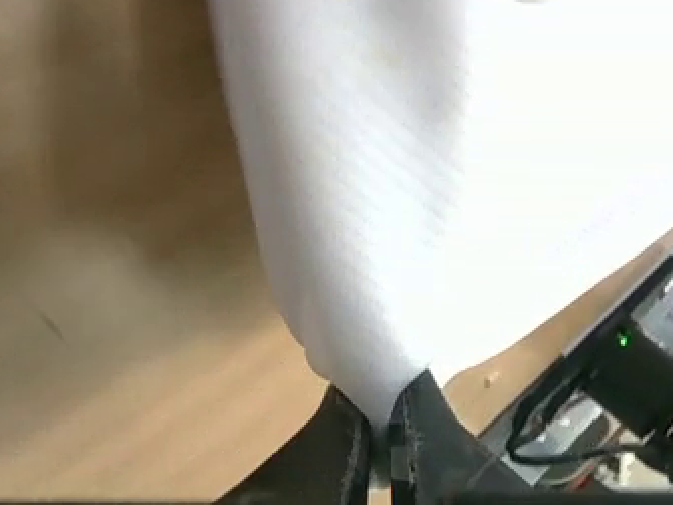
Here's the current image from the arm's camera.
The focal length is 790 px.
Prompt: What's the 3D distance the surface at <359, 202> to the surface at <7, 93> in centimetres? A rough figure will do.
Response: About 5 centimeters

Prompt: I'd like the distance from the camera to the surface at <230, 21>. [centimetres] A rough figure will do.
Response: About 10 centimeters

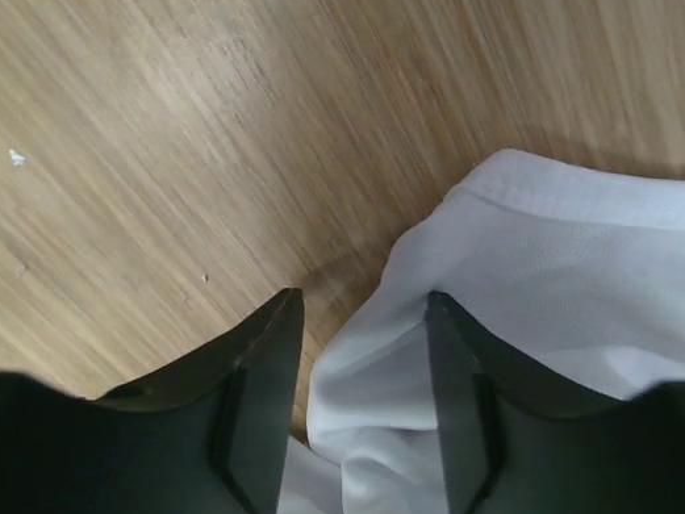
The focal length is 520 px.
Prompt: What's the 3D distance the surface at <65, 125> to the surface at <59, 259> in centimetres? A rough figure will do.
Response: About 4 centimeters

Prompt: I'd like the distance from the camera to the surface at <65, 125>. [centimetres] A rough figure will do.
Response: About 13 centimeters

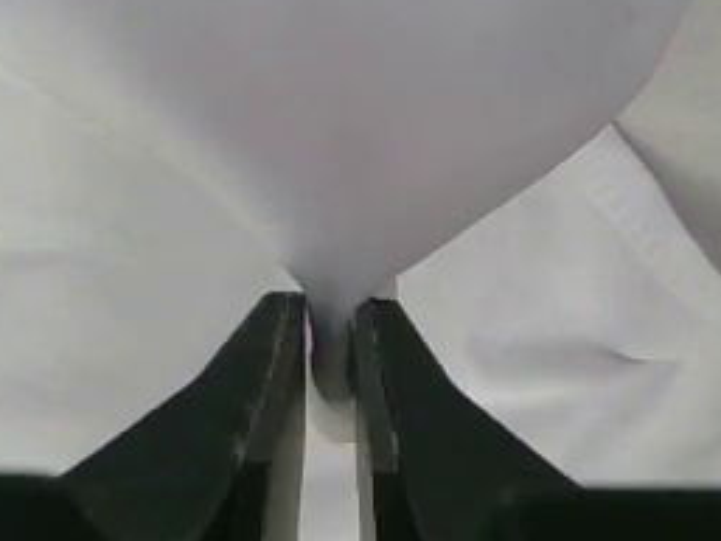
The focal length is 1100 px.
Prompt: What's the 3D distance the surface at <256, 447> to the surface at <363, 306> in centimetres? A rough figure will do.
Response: About 5 centimeters

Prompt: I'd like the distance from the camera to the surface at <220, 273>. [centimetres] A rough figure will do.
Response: About 28 centimeters

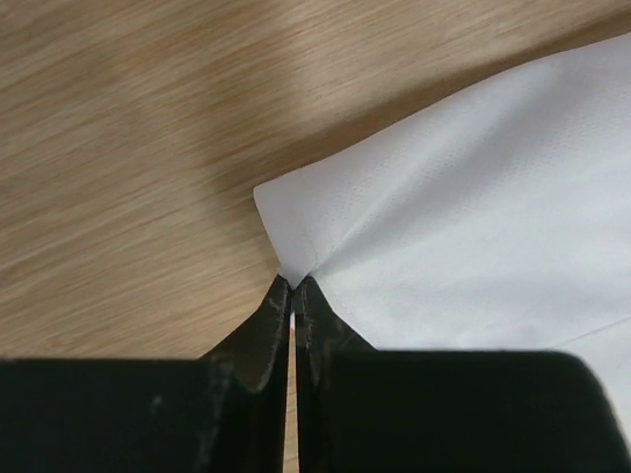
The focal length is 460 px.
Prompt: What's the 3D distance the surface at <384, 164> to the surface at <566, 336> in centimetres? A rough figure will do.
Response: About 12 centimeters

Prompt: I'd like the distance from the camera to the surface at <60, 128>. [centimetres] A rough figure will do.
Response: About 13 centimeters

